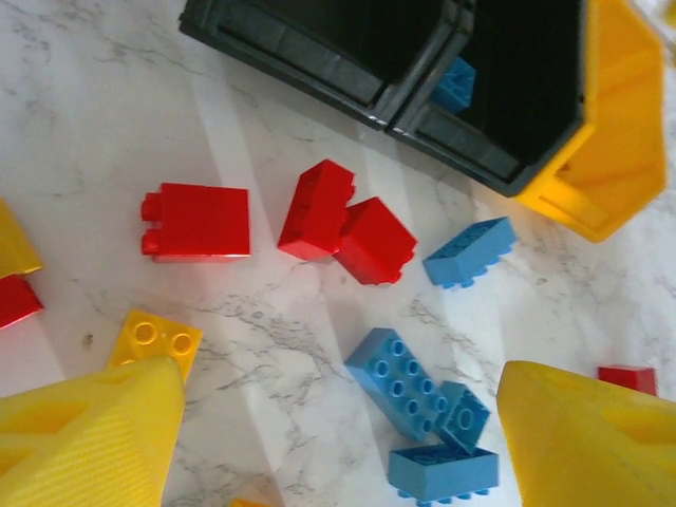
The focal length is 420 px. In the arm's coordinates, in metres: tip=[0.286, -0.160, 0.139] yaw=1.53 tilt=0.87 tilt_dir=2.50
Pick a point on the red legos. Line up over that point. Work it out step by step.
Red legos: pixel (318, 206)
Where the gripper would land: (196, 346)
Offset right in the image: about 0.048 m
Offset up in the image: about 0.071 m
Image right, in the arm's axes = (cos(yaw), sin(yaw)) = (cos(1.53), sin(1.53)) = (0.041, 0.999)
Image up, in the arm's axes = (-sin(yaw), cos(yaw)) = (-0.999, 0.041)
Move = offset right * image right + offset up * image up = 0.048 * (0.041, 0.999) + 0.071 * (-0.999, 0.041) = (-0.069, 0.051) m
Goal = tip + move = (0.286, -0.160) + (-0.069, 0.051) = (0.217, -0.109) m
Length of the move = sqrt((-0.069)^2 + 0.051^2) = 0.086 m
Lined up to begin with (within 0.02 m)? 0.086 >= 0.02, so no
